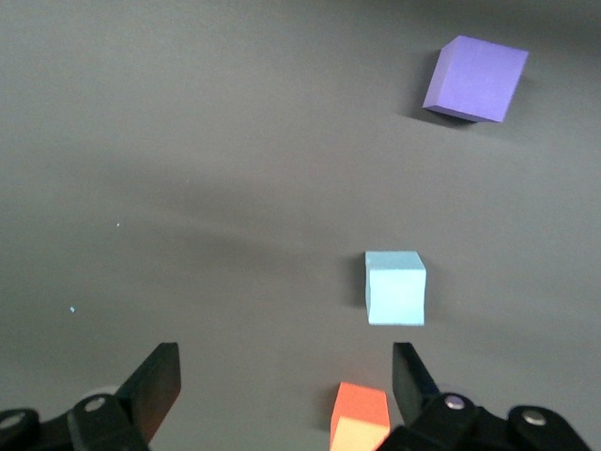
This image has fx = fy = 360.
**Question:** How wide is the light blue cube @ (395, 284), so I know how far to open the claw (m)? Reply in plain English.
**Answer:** The breadth of the light blue cube @ (395, 284) is about 0.059m.

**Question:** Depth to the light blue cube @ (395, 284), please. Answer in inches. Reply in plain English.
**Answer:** The distance between the lens and the light blue cube @ (395, 284) is 14.8in.

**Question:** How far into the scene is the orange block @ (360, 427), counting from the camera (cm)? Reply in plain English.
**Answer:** Along the camera's viewing axis, the orange block @ (360, 427) is 42.5cm out.

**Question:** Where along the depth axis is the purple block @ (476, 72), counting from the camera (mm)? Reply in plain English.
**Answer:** In this image, the depth of the purple block @ (476, 72) is roughly 317mm.

